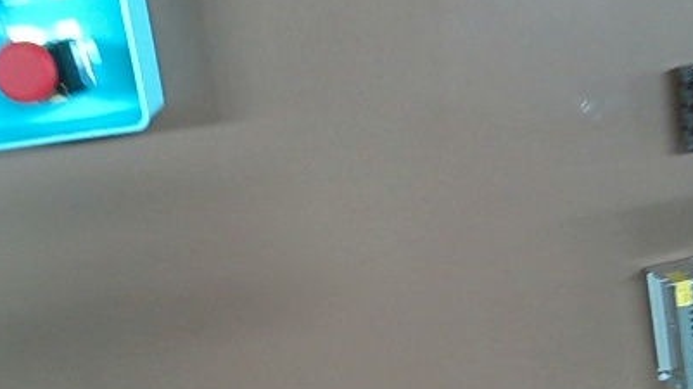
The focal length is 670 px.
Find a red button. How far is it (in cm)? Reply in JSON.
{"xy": [26, 75], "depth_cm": 40.4}
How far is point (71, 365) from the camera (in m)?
0.527
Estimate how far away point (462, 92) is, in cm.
48.2
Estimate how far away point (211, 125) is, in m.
0.487
